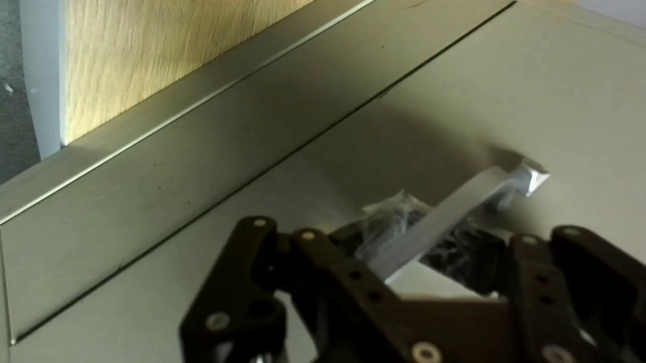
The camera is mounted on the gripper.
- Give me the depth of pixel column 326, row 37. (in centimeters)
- About 27.9 centimeters
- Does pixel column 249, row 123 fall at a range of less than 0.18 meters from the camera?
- No
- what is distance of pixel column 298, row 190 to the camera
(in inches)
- About 8.0 inches
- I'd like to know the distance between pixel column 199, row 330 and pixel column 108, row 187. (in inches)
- About 7.5 inches
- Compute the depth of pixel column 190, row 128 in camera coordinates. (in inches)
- About 9.9 inches
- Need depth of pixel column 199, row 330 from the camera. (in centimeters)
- About 7.9 centimeters
